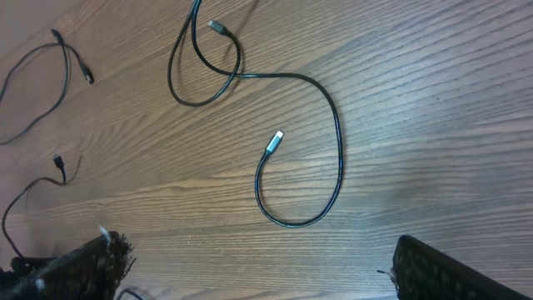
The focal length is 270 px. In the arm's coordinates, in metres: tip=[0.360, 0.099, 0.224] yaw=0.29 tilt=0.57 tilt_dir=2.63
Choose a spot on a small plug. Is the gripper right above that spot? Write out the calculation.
Small plug: at (215, 25)
Going straight down, the gripper lands at: (349, 174)
Gap right in the image ≈ -0.177 m
Gap up in the image ≈ 0.195 m
Image right, in the arm's axes = (cos(yaw), sin(yaw)) = (cos(0.29), sin(0.29)) = (0.958, 0.286)
Image up, in the arm's axes = (-sin(yaw), cos(yaw)) = (-0.286, 0.958)
Move = gap right × image right + gap up × image up = -0.177 × (0.958, 0.286) + 0.195 × (-0.286, 0.958) = (-0.225, 0.136) m
Target = tip + move = (0.360, 0.099) + (-0.225, 0.136) = (0.135, 0.235) m
Length of the move = √((-0.225)² + 0.136²) = 0.263 m
Lined up (within 0.02 m)? 0.263 ≥ 0.02, so no
